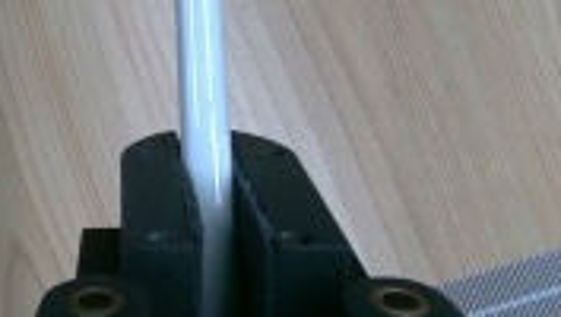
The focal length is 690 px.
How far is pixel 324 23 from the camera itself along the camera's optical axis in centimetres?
26.6

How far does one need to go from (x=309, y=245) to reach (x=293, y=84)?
181 mm

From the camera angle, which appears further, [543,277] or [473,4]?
[473,4]

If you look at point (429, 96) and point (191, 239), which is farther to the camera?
point (429, 96)

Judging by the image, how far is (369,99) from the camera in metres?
0.26

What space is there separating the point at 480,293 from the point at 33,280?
0.15 metres

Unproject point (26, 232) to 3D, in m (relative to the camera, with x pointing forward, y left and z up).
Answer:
(0.216, 0.083, -0.025)

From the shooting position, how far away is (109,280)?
71 mm

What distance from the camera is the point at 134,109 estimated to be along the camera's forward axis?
0.781ft

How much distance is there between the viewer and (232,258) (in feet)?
0.30

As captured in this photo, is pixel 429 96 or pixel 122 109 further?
pixel 429 96

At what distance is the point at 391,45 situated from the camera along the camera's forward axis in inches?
10.63

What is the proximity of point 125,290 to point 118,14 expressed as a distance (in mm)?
194

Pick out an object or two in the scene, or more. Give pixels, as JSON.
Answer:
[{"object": "chopstick", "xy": [194, 11]}]

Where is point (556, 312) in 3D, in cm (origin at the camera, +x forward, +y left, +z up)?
(25.3, -9.0, -5.1)

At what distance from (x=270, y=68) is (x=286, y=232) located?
7.09 inches

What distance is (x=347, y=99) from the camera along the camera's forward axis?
0.26m

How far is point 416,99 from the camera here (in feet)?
0.87
